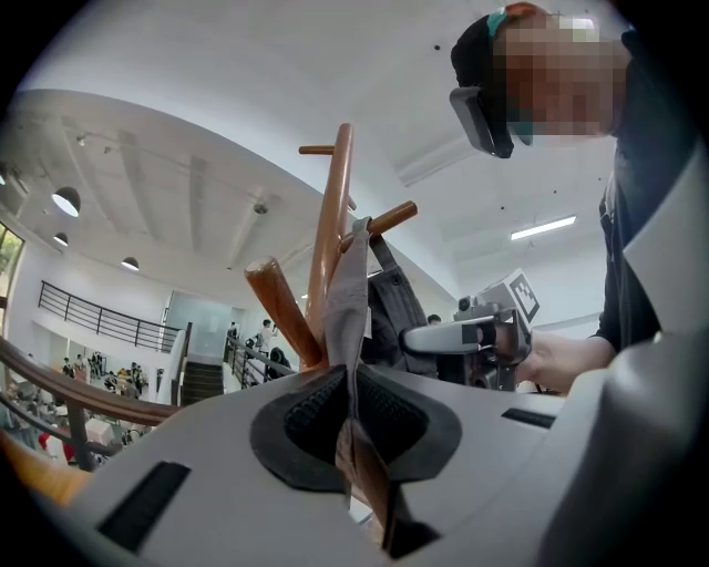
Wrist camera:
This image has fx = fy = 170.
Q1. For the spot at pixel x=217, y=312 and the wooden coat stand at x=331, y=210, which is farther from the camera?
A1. spot at pixel x=217, y=312

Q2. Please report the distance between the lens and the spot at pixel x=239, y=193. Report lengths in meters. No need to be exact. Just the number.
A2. 2.4

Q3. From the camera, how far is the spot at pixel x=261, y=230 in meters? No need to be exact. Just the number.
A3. 3.4

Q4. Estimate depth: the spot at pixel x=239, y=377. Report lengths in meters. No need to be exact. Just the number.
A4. 2.8

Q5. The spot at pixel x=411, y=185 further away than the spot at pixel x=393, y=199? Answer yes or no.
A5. Yes

